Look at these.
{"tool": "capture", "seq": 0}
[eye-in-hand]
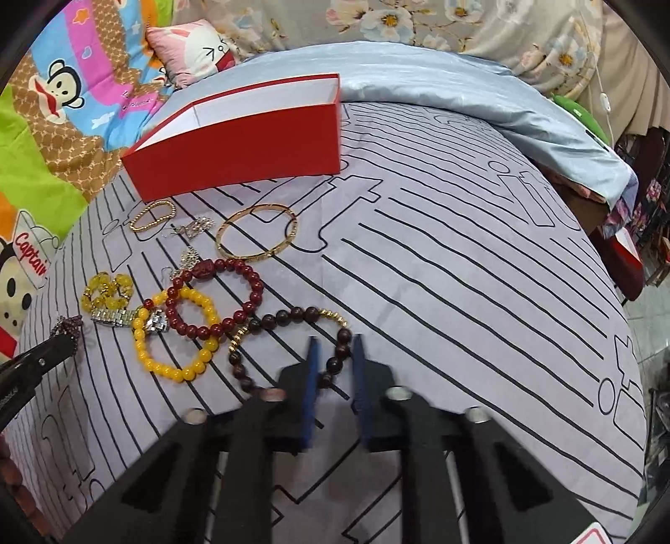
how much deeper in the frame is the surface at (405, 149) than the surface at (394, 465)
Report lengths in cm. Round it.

15

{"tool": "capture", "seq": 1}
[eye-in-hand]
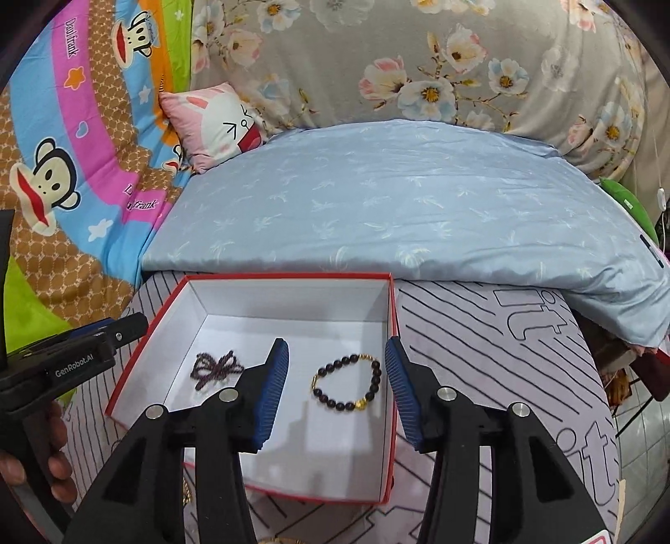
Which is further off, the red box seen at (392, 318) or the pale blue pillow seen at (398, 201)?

pale blue pillow

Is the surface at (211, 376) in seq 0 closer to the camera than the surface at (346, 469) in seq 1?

yes

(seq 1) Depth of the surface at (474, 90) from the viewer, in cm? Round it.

66

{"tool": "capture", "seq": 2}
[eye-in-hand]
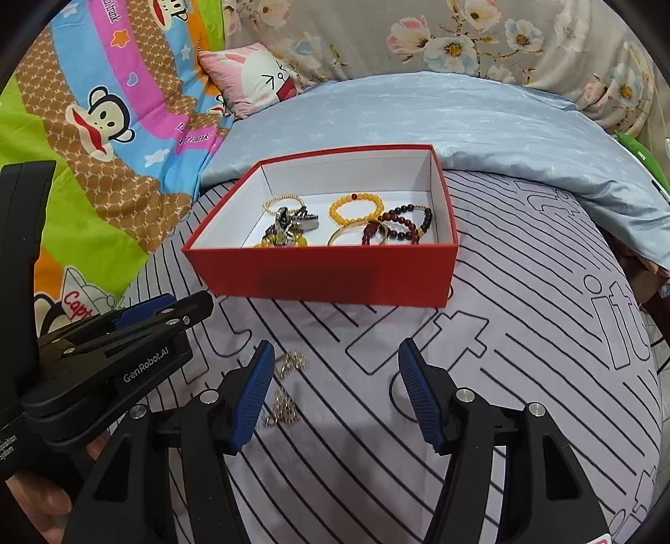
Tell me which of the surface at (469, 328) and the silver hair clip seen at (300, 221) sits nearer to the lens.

surface at (469, 328)

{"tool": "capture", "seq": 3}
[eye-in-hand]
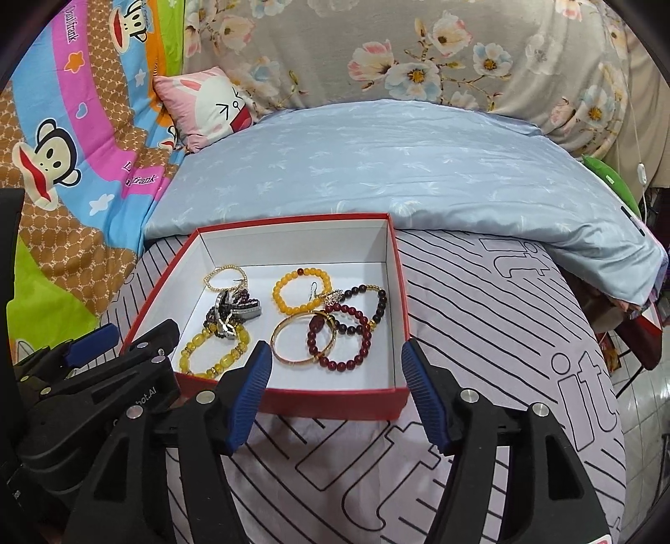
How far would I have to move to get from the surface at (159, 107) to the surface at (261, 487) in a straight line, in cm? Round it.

103

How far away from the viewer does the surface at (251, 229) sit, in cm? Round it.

28

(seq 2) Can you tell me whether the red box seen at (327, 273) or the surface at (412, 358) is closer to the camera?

surface at (412, 358)

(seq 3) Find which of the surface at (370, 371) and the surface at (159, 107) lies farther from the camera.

surface at (159, 107)

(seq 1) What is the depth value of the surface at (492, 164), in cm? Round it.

56

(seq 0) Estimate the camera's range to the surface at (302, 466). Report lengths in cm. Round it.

9

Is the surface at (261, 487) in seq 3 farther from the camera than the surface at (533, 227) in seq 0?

no

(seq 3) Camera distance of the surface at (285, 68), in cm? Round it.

75

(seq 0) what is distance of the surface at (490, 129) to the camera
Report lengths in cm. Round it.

31

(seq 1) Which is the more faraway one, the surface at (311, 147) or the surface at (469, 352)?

surface at (311, 147)

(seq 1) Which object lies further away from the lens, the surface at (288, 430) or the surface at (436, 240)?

surface at (436, 240)

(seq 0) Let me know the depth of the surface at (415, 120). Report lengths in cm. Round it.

30

